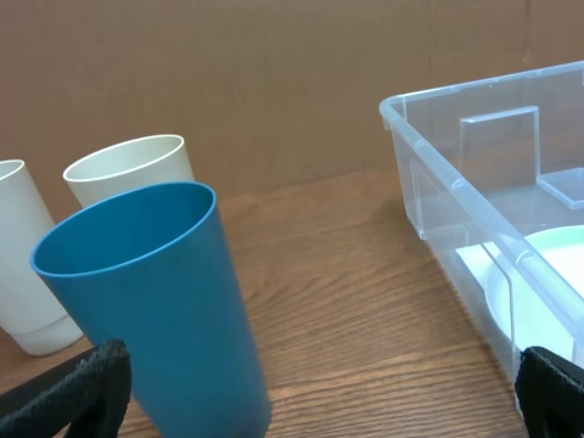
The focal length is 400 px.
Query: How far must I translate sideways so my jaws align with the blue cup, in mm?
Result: left: 80 millimeters
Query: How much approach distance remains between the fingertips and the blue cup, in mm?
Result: ~68 millimeters
